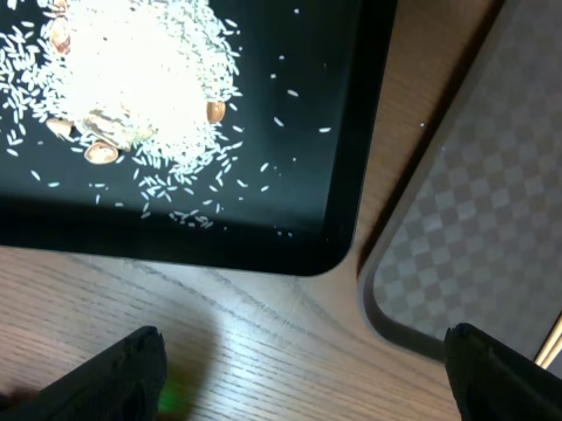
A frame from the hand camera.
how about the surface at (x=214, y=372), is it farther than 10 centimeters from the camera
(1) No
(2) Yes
(2)
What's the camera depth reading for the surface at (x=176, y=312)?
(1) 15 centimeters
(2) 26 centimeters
(2)
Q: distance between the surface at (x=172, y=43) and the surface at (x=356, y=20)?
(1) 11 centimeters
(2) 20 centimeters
(1)
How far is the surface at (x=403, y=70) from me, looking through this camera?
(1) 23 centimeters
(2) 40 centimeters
(1)
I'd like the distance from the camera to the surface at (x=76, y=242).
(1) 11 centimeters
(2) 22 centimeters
(2)
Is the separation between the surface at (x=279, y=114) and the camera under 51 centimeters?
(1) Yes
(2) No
(1)
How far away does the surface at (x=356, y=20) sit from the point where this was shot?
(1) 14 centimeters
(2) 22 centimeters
(2)
